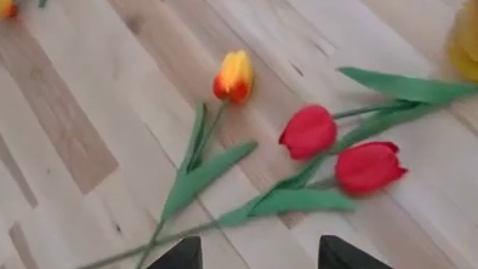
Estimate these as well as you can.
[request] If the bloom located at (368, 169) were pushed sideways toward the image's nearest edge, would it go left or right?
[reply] right
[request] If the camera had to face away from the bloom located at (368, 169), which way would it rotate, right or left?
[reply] left
